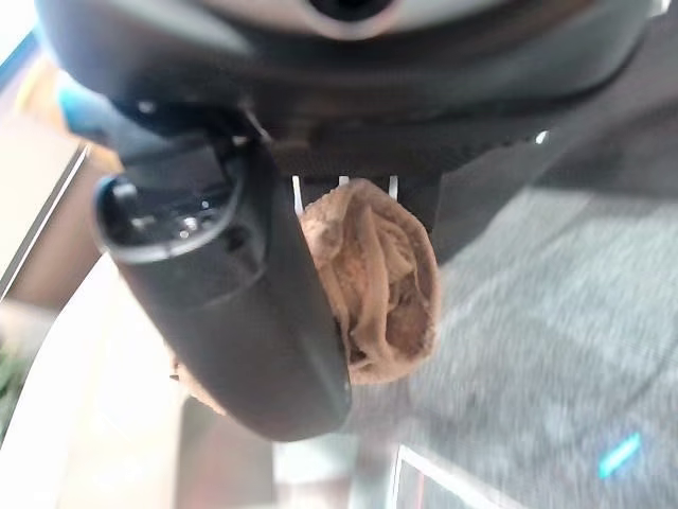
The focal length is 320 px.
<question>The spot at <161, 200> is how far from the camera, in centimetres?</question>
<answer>6.2 centimetres</answer>
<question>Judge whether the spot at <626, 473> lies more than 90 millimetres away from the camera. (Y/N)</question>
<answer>Y</answer>
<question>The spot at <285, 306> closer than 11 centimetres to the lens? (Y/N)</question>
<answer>Y</answer>
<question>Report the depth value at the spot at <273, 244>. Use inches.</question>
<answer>2.6 inches</answer>
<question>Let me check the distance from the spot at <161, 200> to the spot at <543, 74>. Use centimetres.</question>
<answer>7.0 centimetres</answer>
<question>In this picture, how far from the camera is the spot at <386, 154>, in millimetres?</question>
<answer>70 millimetres</answer>
